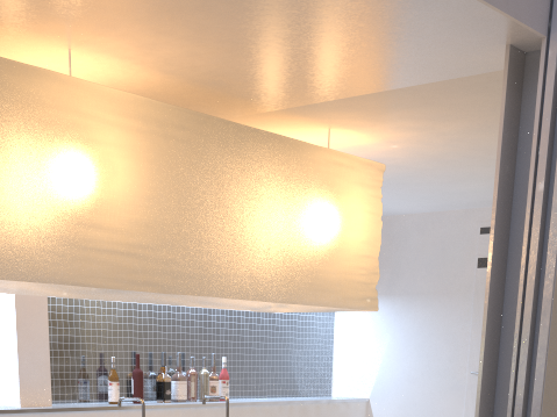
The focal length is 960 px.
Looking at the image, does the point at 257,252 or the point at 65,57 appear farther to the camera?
the point at 257,252

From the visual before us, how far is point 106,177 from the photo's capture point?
2.37 meters

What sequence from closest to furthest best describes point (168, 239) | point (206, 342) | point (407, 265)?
1. point (168, 239)
2. point (206, 342)
3. point (407, 265)

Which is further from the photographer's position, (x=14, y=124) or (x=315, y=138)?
(x=315, y=138)

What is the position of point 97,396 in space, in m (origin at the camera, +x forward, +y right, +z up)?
(3.72, -0.69, -0.66)

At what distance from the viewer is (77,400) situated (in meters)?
3.64

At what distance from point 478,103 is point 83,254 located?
110 cm

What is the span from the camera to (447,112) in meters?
2.85

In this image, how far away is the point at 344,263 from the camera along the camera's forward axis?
303 centimetres

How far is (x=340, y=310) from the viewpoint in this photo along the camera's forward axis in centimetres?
325

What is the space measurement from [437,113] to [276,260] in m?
0.56

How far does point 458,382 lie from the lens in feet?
14.4

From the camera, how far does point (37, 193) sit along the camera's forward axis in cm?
222

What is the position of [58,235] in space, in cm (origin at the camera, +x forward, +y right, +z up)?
(225, -48, -5)

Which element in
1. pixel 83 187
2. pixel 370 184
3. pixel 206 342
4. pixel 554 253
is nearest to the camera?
pixel 554 253

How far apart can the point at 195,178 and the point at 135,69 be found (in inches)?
10.4

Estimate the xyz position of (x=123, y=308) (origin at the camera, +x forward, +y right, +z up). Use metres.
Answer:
(3.87, -0.59, -0.35)

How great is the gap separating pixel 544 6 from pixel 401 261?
8.30 feet

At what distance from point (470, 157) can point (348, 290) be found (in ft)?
2.18

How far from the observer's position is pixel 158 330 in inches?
157

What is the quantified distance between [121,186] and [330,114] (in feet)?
2.38

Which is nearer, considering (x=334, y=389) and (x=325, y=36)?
(x=325, y=36)

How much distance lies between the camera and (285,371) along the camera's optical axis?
15.0 ft
